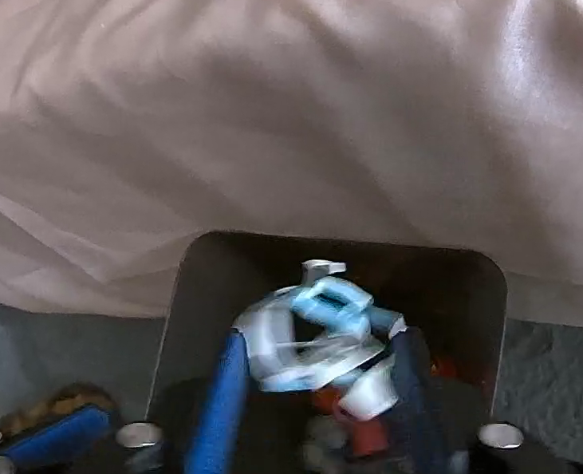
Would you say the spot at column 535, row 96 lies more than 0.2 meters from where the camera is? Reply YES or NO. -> NO
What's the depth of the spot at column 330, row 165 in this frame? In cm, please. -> approx. 18.7 centimeters
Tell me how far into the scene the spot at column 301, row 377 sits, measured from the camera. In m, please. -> approx. 0.118 meters
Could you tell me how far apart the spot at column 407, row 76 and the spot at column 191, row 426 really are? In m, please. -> approx. 0.103 meters
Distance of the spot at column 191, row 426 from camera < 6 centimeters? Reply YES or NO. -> NO
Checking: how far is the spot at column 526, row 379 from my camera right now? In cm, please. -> approx. 40.0 centimeters
